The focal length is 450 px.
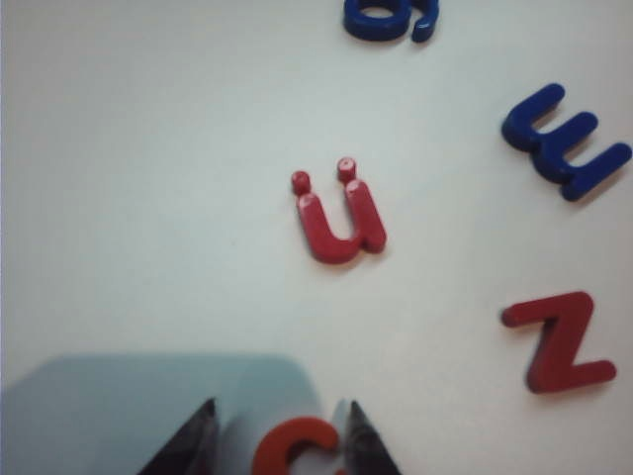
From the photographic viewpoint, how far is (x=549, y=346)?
111mm

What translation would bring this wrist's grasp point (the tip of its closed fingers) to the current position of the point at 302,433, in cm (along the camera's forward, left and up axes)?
(1.0, -0.4, -0.8)

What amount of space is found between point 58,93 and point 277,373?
11.4 cm

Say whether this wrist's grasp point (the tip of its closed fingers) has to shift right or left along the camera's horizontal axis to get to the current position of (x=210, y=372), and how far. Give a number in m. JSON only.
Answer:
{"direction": "left", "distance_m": 0.020}

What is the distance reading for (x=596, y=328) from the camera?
0.384ft

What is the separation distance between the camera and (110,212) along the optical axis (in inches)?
5.12

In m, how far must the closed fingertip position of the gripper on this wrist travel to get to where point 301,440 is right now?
0.017

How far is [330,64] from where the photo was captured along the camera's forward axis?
0.489 ft

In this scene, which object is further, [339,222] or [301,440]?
[339,222]

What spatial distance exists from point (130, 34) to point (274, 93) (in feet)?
0.184

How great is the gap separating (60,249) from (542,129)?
0.480 ft

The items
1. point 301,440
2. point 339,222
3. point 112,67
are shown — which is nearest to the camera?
point 301,440

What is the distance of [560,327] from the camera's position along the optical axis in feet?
0.370

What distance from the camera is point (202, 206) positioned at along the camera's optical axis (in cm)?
13.1

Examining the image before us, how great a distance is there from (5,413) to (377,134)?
125mm

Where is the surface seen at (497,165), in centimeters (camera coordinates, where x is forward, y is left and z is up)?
(13.5, -5.2, 2.2)

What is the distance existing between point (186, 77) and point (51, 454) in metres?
0.113

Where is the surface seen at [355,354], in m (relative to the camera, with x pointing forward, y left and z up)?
(0.115, -0.008, -0.030)

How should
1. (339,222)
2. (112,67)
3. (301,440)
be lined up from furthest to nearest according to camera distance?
(112,67), (339,222), (301,440)

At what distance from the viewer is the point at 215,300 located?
4.75 inches

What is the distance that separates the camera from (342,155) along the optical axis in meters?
0.136

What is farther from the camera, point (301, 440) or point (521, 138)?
point (521, 138)

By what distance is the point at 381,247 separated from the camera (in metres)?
0.123

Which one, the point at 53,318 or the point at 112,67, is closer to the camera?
the point at 53,318

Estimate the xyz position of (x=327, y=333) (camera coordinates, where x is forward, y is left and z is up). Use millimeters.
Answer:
(117, -1, -25)

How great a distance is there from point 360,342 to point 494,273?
41 mm
